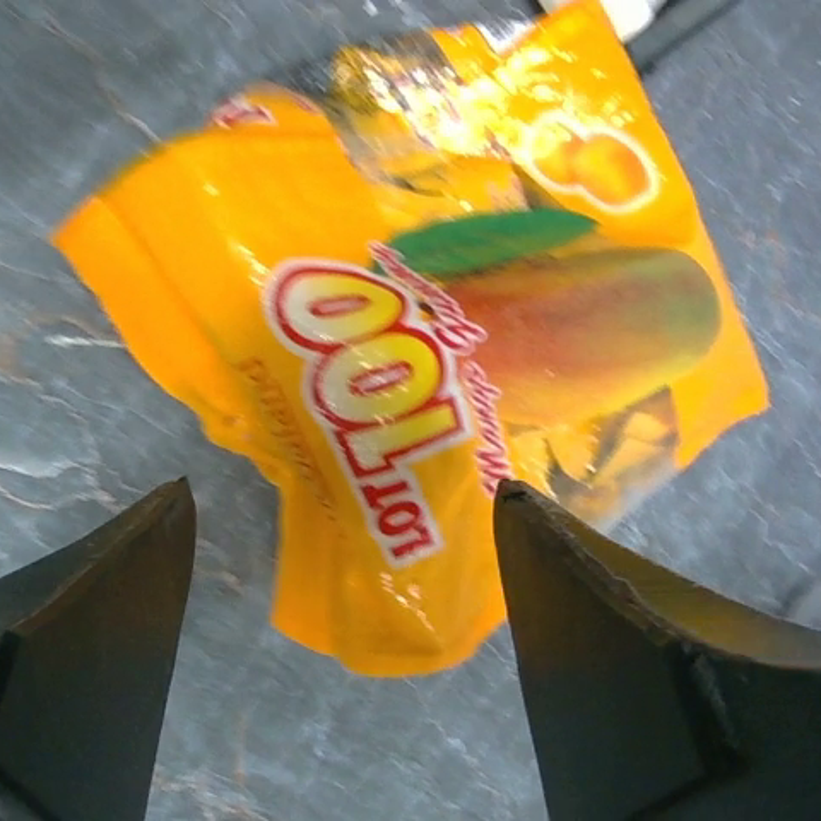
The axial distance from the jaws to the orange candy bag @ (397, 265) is 0.04 metres.
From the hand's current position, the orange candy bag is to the right.
